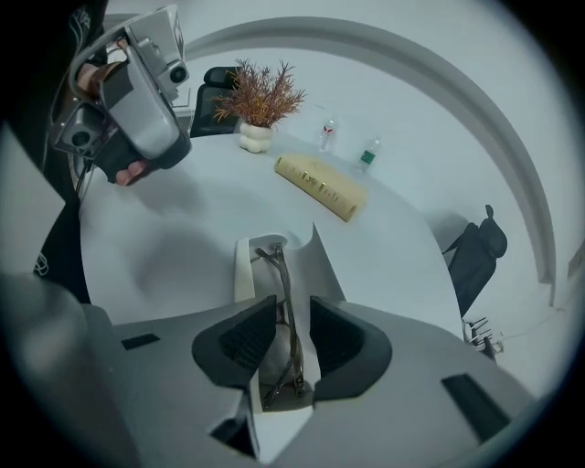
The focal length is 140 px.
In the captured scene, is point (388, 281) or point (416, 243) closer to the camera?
point (388, 281)

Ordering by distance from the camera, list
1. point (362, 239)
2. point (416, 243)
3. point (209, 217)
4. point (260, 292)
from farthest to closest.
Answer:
point (416, 243) > point (362, 239) > point (209, 217) > point (260, 292)

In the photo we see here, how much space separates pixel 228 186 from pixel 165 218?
0.127m

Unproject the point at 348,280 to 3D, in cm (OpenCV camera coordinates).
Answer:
(8.3, 7.2, 19.3)

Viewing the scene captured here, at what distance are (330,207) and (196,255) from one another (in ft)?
0.858

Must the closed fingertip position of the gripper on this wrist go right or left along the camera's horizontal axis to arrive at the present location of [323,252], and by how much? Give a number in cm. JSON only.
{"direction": "right", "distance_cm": 3.8}

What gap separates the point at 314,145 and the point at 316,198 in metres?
0.676

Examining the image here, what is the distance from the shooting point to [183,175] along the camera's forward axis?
0.229 m

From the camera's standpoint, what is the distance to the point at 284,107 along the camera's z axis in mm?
308

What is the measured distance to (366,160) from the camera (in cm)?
65.6

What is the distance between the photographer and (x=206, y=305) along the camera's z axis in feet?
0.373

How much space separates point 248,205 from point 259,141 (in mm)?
274

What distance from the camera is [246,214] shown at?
21.5 centimetres

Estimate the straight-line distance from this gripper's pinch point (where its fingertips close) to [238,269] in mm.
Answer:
61

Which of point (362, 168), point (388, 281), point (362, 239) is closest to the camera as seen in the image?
point (388, 281)

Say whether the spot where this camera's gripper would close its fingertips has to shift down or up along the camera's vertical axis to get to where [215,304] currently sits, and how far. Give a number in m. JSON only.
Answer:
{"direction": "down", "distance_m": 0.020}

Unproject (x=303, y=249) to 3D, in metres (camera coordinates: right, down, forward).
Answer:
(0.013, 0.024, 0.188)

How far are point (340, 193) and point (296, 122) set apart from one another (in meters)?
0.792

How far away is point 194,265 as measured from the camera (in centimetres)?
13.5

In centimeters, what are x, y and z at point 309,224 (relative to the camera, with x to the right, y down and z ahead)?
(2.9, -1.4, 24.7)

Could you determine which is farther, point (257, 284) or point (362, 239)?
point (362, 239)

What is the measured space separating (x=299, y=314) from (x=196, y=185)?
0.903 feet

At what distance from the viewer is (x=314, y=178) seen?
28.7 cm

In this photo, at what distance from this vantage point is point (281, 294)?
0.494 feet

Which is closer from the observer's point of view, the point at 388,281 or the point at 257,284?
the point at 257,284

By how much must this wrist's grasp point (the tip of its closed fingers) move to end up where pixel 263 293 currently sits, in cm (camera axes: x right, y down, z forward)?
(-2.7, 1.8, 4.2)

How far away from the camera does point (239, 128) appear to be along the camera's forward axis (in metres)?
0.878
